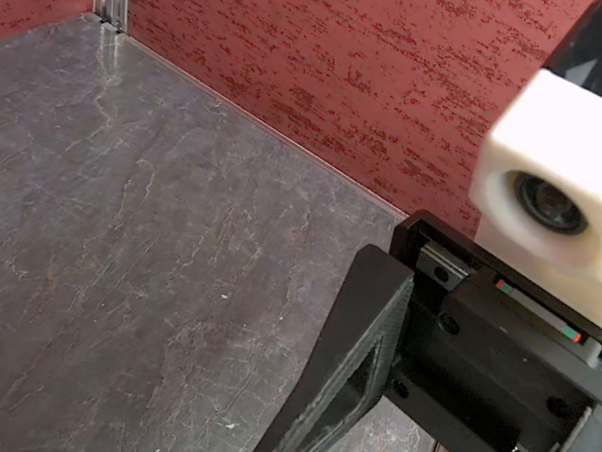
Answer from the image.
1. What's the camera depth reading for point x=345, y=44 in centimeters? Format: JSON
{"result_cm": 75.1}
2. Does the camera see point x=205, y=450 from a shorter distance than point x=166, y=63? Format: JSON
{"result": true}
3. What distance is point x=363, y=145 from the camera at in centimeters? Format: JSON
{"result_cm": 82.1}
